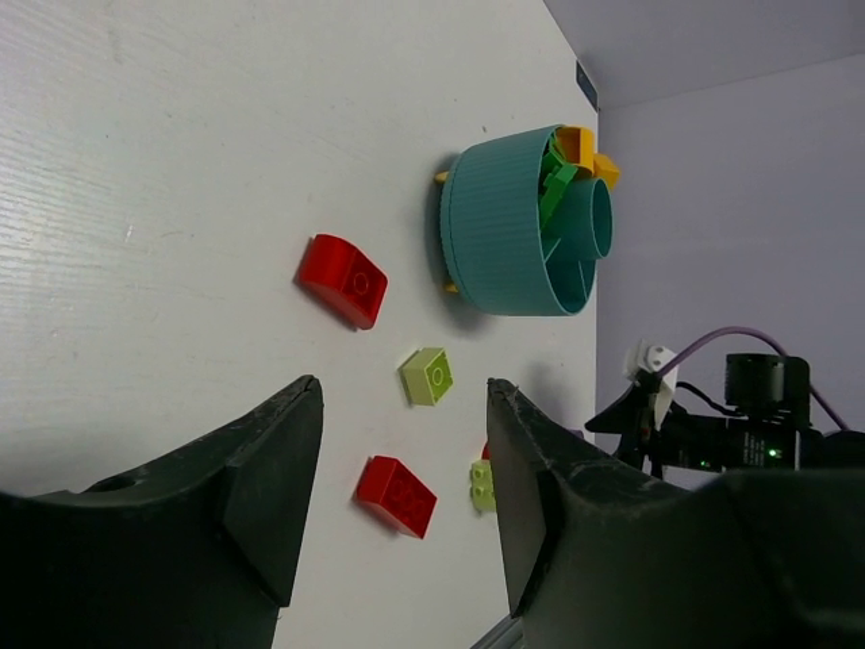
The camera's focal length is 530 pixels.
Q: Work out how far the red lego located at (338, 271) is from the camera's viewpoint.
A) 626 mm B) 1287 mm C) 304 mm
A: C
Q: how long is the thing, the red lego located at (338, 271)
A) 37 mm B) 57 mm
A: B
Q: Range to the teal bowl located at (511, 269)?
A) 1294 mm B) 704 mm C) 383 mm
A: C
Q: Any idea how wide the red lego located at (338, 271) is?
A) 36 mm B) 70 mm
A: A
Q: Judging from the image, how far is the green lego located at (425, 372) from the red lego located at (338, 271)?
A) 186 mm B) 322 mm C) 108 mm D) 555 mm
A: C
